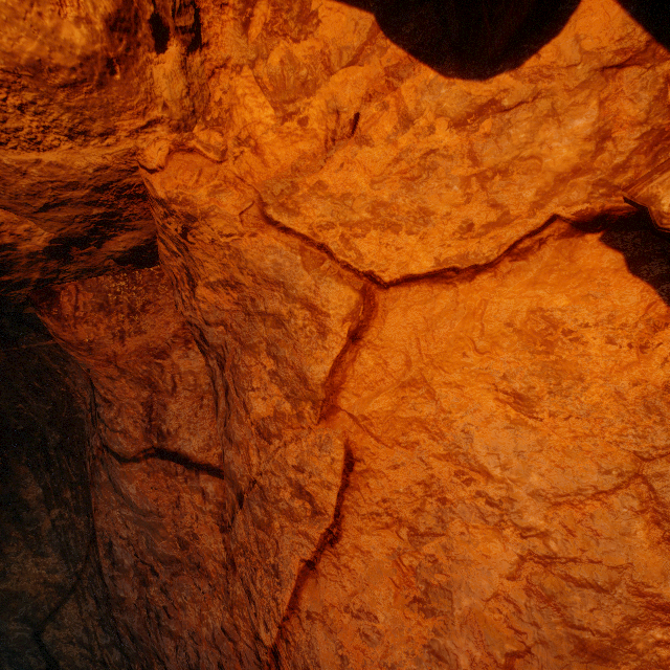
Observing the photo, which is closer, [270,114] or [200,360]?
[270,114]

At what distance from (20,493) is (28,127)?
10.4 feet

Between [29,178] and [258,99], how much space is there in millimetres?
930

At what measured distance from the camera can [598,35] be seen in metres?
1.08

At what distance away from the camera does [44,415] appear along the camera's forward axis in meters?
2.73

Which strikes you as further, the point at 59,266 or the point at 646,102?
the point at 59,266

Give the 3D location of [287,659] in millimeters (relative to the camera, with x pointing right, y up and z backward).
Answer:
(-204, -1386, -1433)

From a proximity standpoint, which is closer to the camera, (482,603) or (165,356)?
(482,603)

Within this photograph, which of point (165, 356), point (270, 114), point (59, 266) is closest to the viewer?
point (270, 114)

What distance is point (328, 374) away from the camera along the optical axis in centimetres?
138

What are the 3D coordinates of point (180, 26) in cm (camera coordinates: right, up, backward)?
(-56, 111, -121)

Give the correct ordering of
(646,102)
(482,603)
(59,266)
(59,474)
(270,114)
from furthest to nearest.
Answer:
(59,474) → (59,266) → (270,114) → (482,603) → (646,102)

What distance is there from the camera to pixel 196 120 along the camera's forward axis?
4.39 feet

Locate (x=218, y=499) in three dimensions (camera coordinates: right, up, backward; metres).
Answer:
(-0.64, -0.90, -1.83)

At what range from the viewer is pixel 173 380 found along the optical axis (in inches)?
81.0

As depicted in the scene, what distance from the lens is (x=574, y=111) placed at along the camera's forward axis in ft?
3.73

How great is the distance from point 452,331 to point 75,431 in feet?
9.56

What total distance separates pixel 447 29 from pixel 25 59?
1.35 metres

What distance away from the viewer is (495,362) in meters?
1.20

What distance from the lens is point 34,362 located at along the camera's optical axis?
8.49 feet

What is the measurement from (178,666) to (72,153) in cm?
276

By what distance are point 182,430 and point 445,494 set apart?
1510mm

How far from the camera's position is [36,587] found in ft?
9.36
